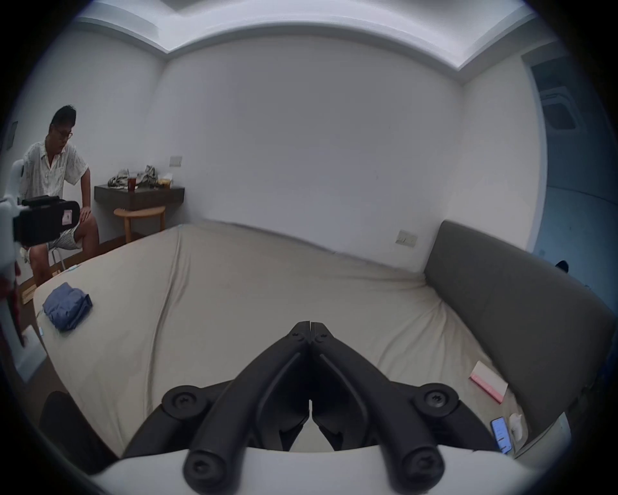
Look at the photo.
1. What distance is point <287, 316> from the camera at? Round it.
62 centimeters
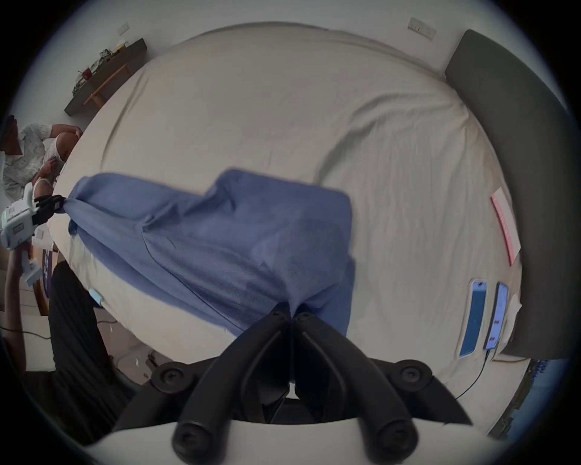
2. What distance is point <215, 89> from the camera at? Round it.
29 centimeters
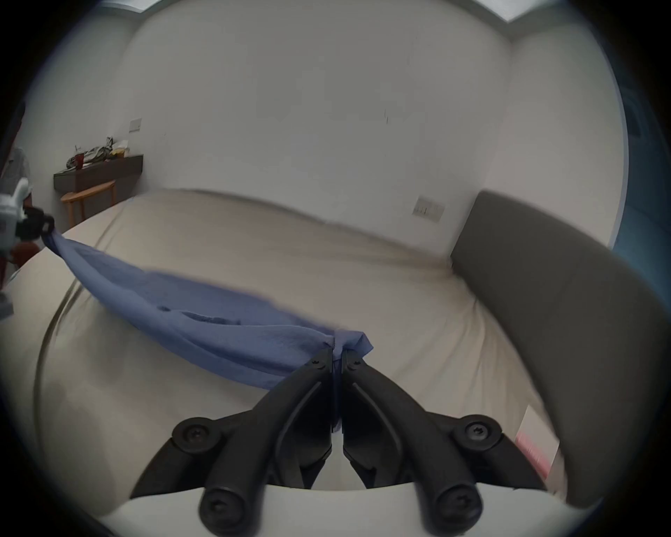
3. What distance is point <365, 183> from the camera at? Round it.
98 centimeters
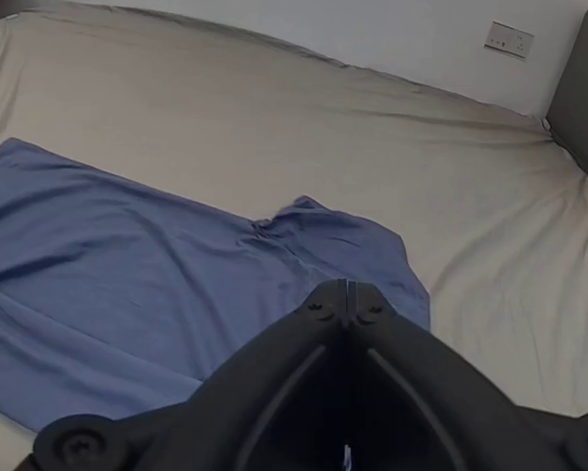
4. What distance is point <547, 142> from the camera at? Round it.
107 centimeters
